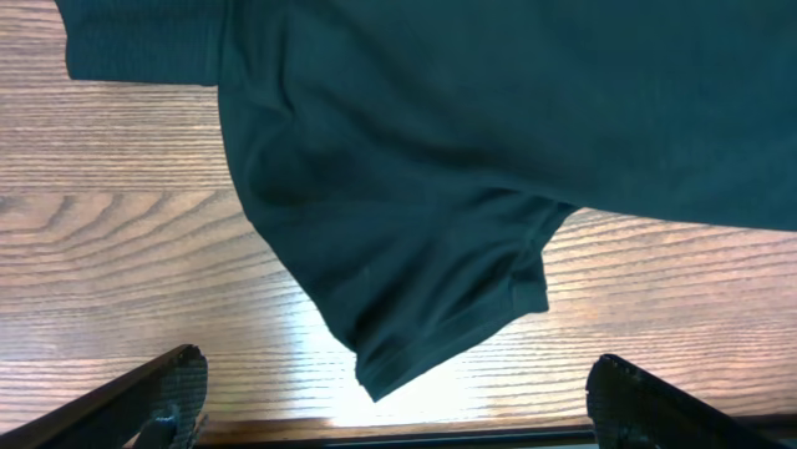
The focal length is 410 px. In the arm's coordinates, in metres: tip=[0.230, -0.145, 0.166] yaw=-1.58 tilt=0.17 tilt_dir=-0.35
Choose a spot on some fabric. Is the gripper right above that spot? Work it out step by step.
Fabric: at (436, 120)
Spot straight below the gripper: (384, 202)
Error right in the image: about 0.032 m
Error up in the image: about 0.050 m
Image right, in the arm's axes = (cos(yaw), sin(yaw)) = (cos(-1.58), sin(-1.58)) = (-0.009, -1.000)
Image up, in the arm's axes = (-sin(yaw), cos(yaw)) = (1.000, -0.009)
Move = error right * image right + error up * image up = 0.032 * (-0.009, -1.000) + 0.050 * (1.000, -0.009) = (0.050, -0.032) m
New position = tip + move = (0.230, -0.145) + (0.050, -0.032) = (0.280, -0.177) m
Length of the move = sqrt(0.050^2 + (-0.032)^2) = 0.059 m
Lined up (within 0.02 m)? 0.059 >= 0.02, so no
